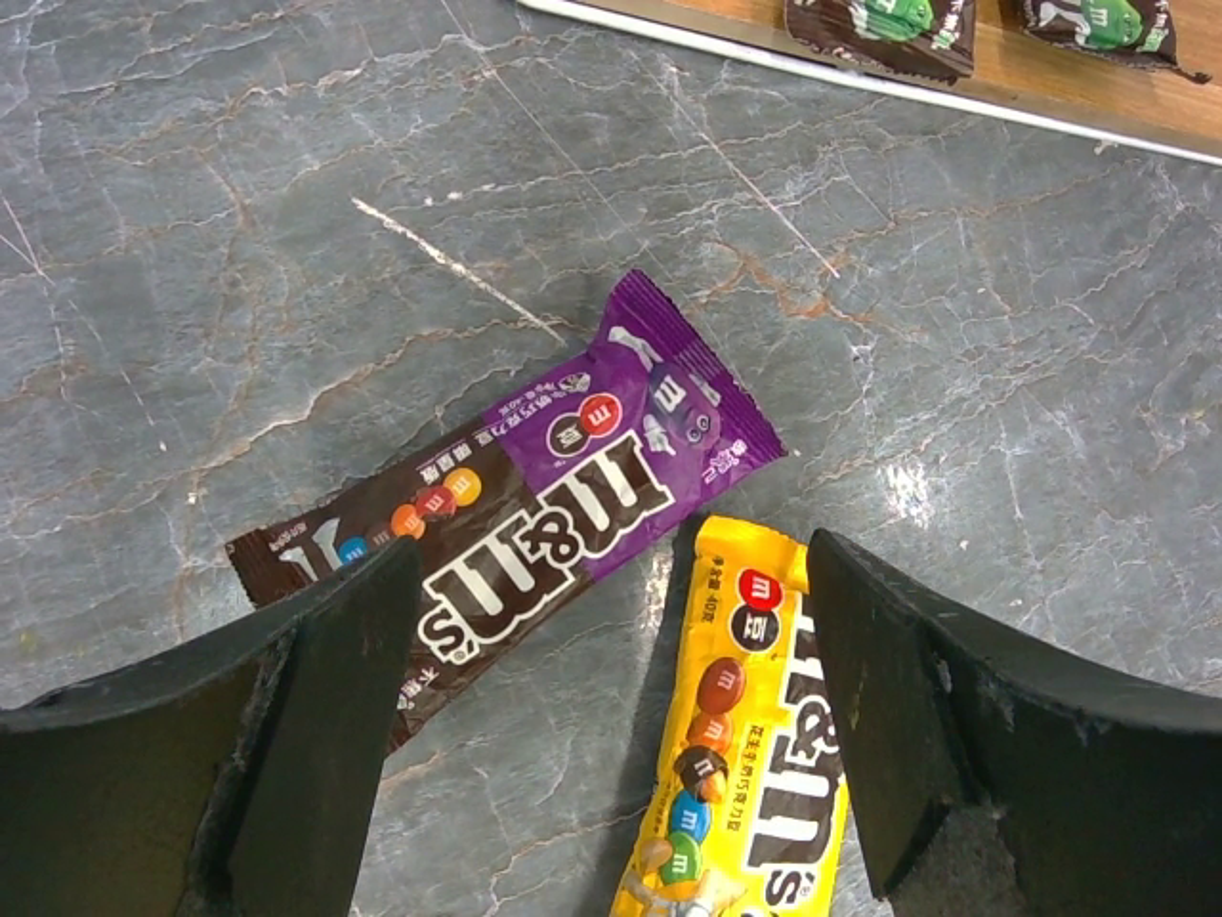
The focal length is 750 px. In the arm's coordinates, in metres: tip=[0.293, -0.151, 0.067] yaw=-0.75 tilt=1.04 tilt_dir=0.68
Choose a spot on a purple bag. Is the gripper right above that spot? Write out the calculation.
Purple bag: at (575, 472)
Going straight down, the gripper lands at: (577, 557)
Offset right in the image ≈ -0.001 m
Offset up in the image ≈ 0.021 m
Image right, in the arm's axes = (cos(yaw), sin(yaw)) = (cos(-0.75), sin(-0.75)) = (0.732, -0.682)
Image up, in the arm's axes = (-sin(yaw), cos(yaw)) = (0.682, 0.732)
Move = offset right × image right + offset up × image up = -0.001 × (0.732, -0.682) + 0.021 × (0.682, 0.732) = (0.014, 0.016) m
Goal = tip + move = (0.293, -0.151) + (0.014, 0.016) = (0.307, -0.135) m
Distance to move = √(0.014² + 0.016²) = 0.021 m
Lined up (within 0.02 m)? 0.021 ≥ 0.02, so no
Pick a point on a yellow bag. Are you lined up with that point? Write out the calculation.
Yellow bag: at (739, 839)
Going straight down, the gripper lands at: (577, 557)
Offset right in the image ≈ 0.040 m
Offset up in the image ≈ -0.069 m
Image right, in the arm's axes = (cos(yaw), sin(yaw)) = (cos(-0.75), sin(-0.75)) = (0.732, -0.682)
Image up, in the arm's axes = (-sin(yaw), cos(yaw)) = (0.682, 0.732)
Move = offset right × image right + offset up × image up = 0.040 × (0.732, -0.682) + (-0.069) × (0.682, 0.732) = (-0.018, -0.078) m
Goal = tip + move = (0.293, -0.151) + (-0.018, -0.078) = (0.275, -0.229) m
Distance to move = √((-0.018)² + (-0.078)²) = 0.080 m
Lined up (within 0.02 m)? 0.080 ≥ 0.02, so no
